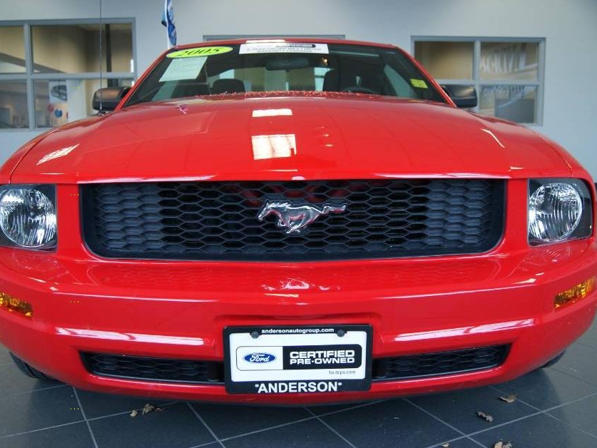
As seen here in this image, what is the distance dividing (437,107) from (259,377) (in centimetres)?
122

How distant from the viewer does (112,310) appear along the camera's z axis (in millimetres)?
1361

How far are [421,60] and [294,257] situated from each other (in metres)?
8.41

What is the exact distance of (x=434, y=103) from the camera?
223cm

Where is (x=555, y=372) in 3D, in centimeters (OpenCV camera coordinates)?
(100, 58, 225)

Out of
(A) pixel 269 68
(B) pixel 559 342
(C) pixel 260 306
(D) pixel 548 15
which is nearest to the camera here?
(C) pixel 260 306

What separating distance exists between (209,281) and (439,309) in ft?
1.81

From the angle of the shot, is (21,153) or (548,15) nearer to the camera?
(21,153)

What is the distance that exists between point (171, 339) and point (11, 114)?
8679 millimetres

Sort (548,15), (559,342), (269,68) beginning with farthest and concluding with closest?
(548,15) > (269,68) > (559,342)

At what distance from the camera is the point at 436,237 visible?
4.97 ft

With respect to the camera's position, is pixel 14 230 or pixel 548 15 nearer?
pixel 14 230

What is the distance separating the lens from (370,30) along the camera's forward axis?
28.6 ft

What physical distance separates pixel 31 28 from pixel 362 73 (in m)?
7.65

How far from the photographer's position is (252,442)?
66.3 inches

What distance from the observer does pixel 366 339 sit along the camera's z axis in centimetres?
136

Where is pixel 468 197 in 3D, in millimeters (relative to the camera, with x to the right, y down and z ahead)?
(453, -69, 1531)

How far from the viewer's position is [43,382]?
2.17 m

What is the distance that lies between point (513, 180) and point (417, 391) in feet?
1.97

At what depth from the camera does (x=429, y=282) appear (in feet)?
4.55

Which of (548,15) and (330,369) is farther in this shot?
(548,15)

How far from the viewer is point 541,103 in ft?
30.5

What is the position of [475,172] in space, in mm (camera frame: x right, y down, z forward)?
(449, -129, 1460)
